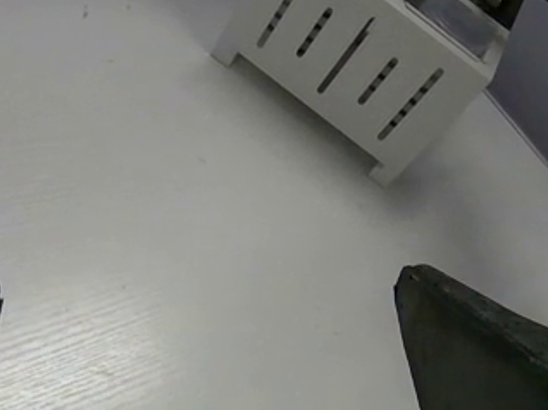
Prompt: Estimate how far the spot at (173, 24) lies from the spot at (536, 383) in the physical scene.
Response: 0.524 m

Prompt: Say how far the spot at (267, 254) is from the spot at (292, 57).
Response: 0.172 m

Prompt: Find the distance between the spot at (273, 336) and the spot at (249, 11).
Response: 0.262 m

Prompt: Which is closer to where the photo was taken from, the spot at (267, 254) or the spot at (173, 24)?
Response: The spot at (267, 254)

Prompt: Looking at this photo, what's the depth of the spot at (292, 57)?
Response: 0.543 m

Prompt: The spot at (249, 11) — depth?
Response: 0.535 m

